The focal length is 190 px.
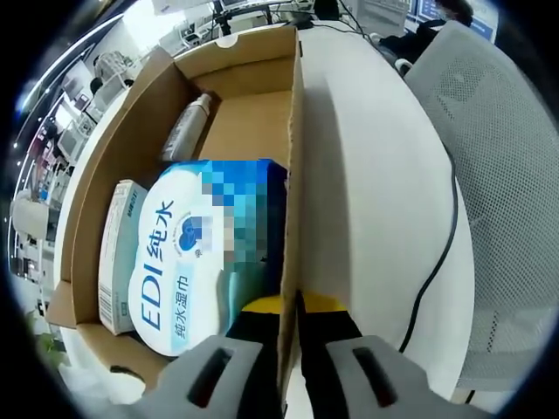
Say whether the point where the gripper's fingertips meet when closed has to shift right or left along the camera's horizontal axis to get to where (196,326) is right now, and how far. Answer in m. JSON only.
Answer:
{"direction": "left", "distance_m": 0.043}

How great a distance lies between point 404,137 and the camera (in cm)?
15.0

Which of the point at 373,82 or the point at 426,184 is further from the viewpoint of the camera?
the point at 373,82

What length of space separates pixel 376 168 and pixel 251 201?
4.28 inches

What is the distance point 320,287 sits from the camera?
0.117 m

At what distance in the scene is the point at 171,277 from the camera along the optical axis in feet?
0.250

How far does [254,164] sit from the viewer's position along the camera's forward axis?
10.6 centimetres

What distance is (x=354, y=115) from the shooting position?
0.165 meters

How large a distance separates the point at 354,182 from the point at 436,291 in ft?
0.374

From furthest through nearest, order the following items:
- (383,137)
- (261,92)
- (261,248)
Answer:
(261,92)
(383,137)
(261,248)

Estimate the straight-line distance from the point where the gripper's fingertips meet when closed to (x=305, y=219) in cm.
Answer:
4.8

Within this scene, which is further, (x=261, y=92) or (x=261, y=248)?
(x=261, y=92)

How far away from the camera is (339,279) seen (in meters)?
0.117

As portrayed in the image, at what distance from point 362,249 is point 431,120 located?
0.188m

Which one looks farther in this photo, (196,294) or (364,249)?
(364,249)

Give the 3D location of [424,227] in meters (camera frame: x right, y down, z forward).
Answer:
(0.108, 0.012, 0.120)

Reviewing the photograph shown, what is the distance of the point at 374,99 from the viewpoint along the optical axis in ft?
0.567

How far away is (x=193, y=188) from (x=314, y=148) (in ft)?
0.351

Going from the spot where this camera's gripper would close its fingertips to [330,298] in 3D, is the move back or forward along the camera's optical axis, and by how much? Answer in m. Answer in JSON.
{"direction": "back", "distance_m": 0.037}

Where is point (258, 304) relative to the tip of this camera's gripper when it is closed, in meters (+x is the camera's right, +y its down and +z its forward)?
(-0.014, -0.004, -0.040)

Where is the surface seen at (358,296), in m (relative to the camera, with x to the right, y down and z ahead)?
(0.047, 0.058, 0.111)

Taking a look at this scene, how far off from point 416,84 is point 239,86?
0.247 metres

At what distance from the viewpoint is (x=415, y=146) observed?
5.75 inches

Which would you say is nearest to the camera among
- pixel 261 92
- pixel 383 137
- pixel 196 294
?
pixel 196 294

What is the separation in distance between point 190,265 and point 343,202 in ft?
0.364

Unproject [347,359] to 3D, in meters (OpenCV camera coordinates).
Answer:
(0.020, 0.051, 0.047)

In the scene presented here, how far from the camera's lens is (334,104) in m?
0.173
